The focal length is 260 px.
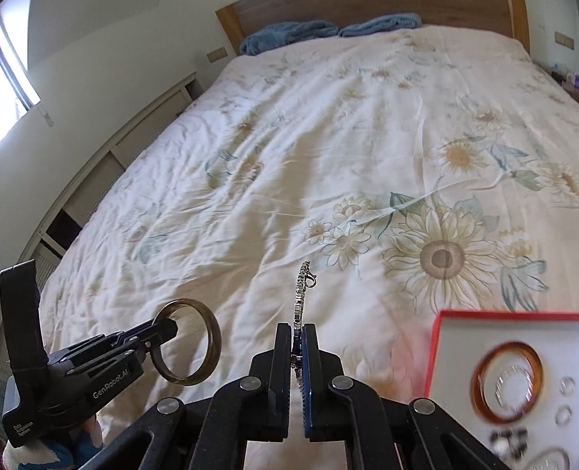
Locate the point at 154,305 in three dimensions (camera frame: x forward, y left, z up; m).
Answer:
(0.313, 0.183, -0.090)

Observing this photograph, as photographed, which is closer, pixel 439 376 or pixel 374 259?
pixel 439 376

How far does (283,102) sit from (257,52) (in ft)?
2.338

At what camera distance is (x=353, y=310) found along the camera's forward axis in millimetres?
245

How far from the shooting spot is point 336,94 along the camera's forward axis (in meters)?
0.584

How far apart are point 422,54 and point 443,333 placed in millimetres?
971

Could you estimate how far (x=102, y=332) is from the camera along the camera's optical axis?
0.330 m

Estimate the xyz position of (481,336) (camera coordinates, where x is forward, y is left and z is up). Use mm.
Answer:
(177, -173, -86)

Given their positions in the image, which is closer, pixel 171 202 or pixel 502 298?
pixel 502 298

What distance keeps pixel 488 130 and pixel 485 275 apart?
0.319 metres

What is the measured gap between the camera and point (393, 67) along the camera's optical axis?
640 mm

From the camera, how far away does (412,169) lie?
342 mm

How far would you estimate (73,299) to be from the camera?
44.2cm

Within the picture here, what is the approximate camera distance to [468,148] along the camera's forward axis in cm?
33.2

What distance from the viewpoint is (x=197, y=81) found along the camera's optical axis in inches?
70.97

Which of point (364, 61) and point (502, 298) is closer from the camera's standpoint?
point (502, 298)

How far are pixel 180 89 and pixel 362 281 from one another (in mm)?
2034
